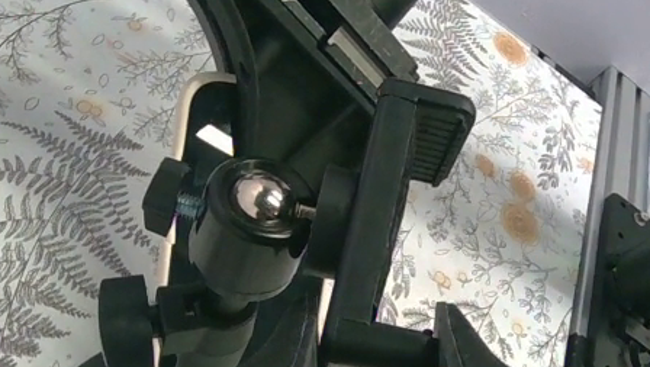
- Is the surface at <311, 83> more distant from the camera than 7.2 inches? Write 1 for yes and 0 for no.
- 1
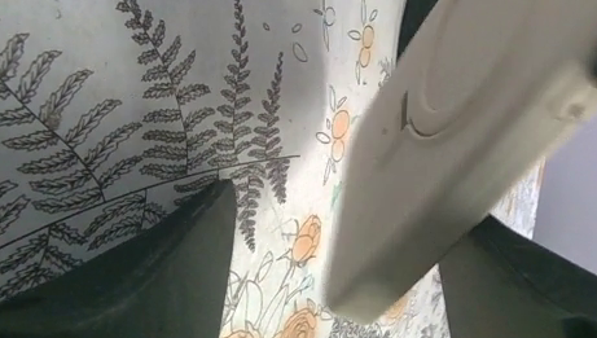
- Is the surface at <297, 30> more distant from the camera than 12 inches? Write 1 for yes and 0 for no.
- 0
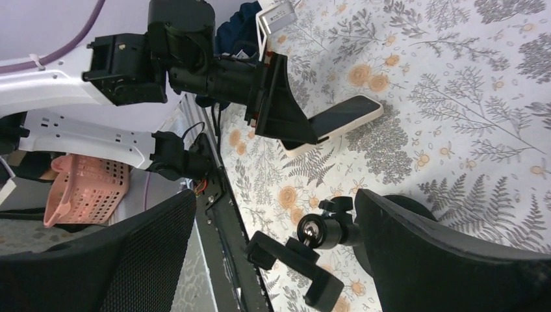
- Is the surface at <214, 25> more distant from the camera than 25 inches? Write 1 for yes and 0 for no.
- 0
